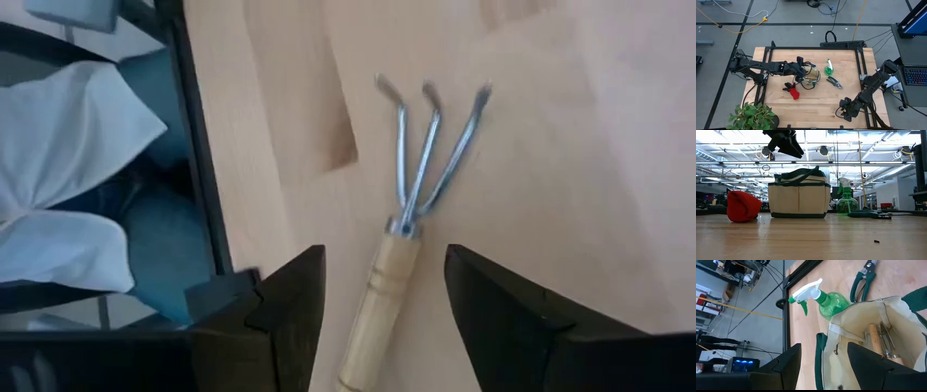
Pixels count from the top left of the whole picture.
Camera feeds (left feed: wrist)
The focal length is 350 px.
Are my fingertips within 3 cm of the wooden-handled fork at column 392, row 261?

Nope

